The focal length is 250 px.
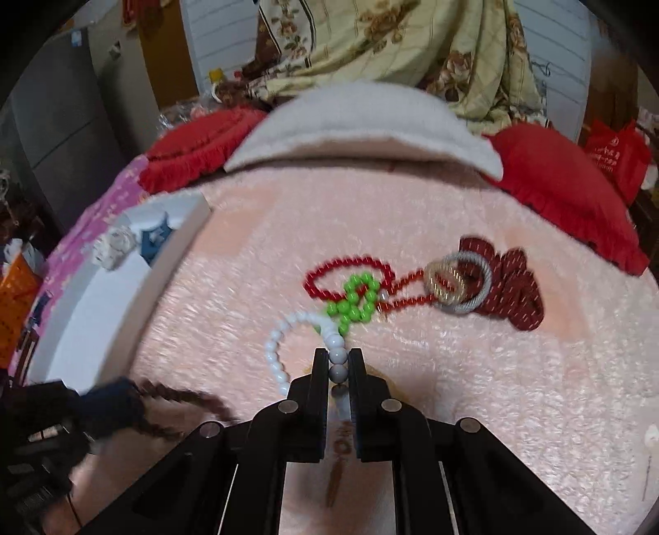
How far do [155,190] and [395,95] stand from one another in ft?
1.53

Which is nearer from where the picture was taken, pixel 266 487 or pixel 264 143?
pixel 266 487

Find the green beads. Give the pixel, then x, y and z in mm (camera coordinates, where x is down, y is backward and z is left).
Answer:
[354,300], at (7, -194, -17)

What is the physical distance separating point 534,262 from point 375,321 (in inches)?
7.78

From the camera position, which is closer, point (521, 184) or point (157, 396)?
point (157, 396)

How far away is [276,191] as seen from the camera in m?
0.33

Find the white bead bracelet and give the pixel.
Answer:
(284, 350)

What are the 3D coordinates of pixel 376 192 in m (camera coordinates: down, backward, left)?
(-0.127, -0.302, -0.057)

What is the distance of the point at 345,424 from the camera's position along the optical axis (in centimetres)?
15.0

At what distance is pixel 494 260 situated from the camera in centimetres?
18.4

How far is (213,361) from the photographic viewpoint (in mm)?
183

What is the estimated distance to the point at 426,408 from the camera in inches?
5.87

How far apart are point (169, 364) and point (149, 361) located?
0.089 feet

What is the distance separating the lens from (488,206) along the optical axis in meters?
0.27

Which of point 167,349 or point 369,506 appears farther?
point 167,349

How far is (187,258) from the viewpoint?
0.26 m

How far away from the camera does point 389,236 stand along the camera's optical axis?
25.1cm

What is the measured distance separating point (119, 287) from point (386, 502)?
36.1 cm

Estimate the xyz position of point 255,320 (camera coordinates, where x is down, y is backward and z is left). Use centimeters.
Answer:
(2.4, -20.4, 6.3)
